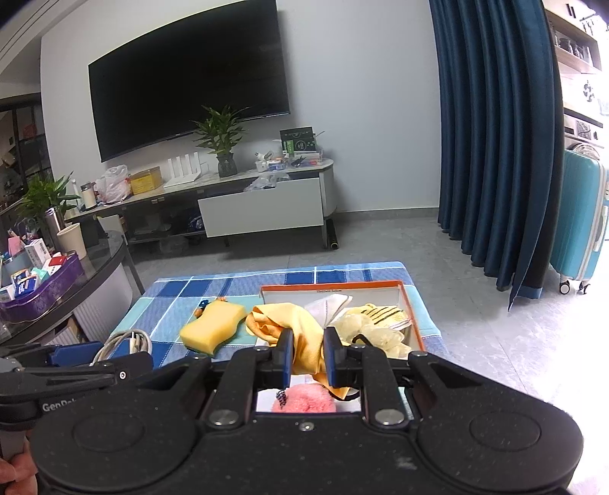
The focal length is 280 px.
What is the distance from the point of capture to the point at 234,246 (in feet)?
5.629

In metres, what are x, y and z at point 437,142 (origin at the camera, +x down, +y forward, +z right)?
(-0.771, 1.514, 0.820)

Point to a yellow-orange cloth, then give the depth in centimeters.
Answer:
[300, 331], 14.1 centimeters

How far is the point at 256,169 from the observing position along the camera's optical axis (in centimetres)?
154.2

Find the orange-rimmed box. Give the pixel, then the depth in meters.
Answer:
(331,285), 0.455 meters

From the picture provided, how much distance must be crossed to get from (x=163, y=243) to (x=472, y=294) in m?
1.769

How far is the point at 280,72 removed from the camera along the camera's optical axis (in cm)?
132.9

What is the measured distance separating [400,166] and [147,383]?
5.930 ft

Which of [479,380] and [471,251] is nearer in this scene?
[479,380]

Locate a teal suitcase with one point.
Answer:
[578, 221]

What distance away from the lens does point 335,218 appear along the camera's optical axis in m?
1.852

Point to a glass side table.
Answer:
(95,262)

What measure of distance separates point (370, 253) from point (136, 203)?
1370 millimetres

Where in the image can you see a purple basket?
[42,289]

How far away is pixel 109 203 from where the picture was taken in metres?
1.461

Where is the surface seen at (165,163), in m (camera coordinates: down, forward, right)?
(-0.688, 1.644, -0.933)

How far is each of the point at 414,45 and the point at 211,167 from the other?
1495mm

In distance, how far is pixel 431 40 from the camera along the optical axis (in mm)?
1171

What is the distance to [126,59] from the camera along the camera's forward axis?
1.220m

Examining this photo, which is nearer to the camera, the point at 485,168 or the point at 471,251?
the point at 485,168

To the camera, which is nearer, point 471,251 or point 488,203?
point 488,203

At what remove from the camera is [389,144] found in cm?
155.9
